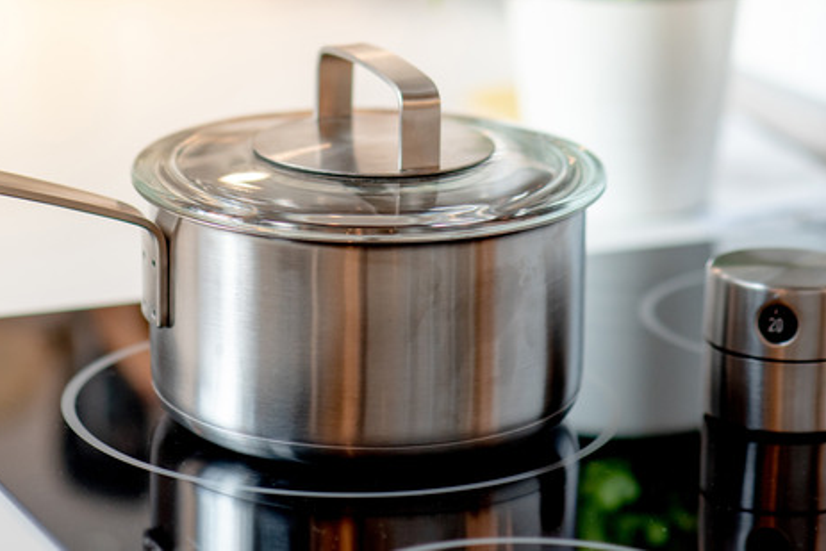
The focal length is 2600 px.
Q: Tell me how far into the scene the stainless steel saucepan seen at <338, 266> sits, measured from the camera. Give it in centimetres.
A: The stainless steel saucepan seen at <338, 266> has a depth from the camera of 86.7cm.
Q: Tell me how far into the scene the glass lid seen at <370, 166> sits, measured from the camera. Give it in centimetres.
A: The glass lid seen at <370, 166> has a depth from the camera of 89.9cm.
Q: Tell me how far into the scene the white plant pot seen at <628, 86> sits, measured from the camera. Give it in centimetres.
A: The white plant pot seen at <628, 86> has a depth from the camera of 120.8cm.
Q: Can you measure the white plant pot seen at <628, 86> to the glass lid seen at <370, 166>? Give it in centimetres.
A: The distance from the white plant pot seen at <628, 86> to the glass lid seen at <370, 166> is 33.6cm.
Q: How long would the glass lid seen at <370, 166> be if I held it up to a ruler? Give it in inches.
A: Measured along its longest side, the glass lid seen at <370, 166> is about 6.4in.
